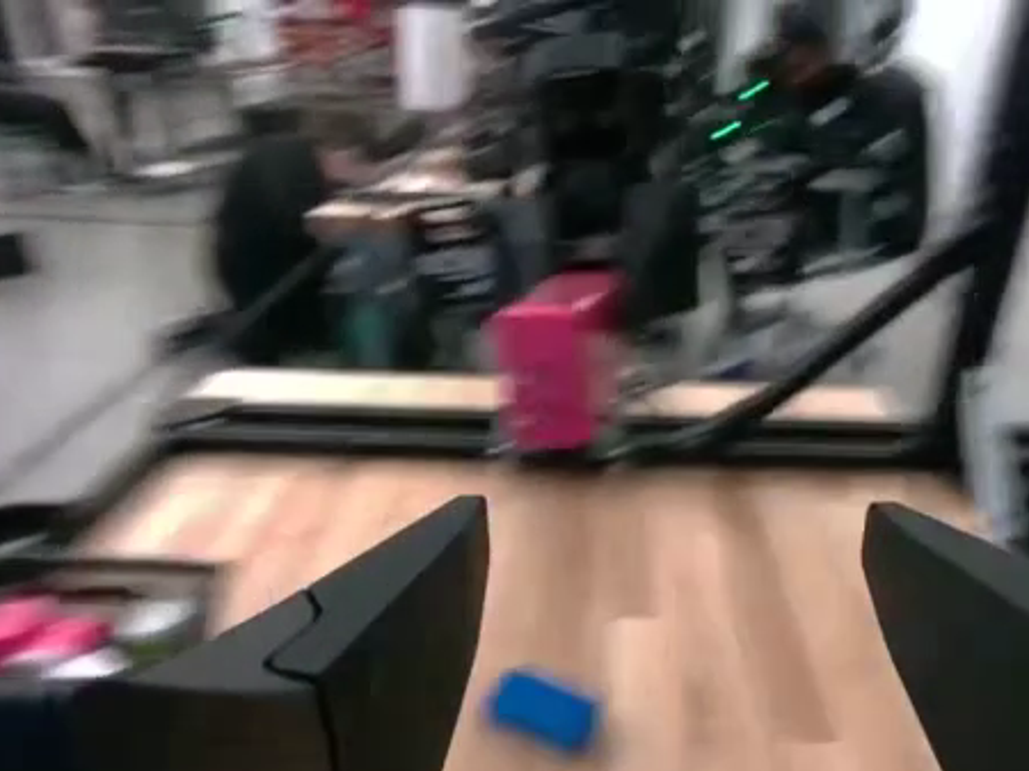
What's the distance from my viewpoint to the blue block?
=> 16.7 in
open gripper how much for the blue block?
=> 1.3 in
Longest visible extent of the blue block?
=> 2.4 in
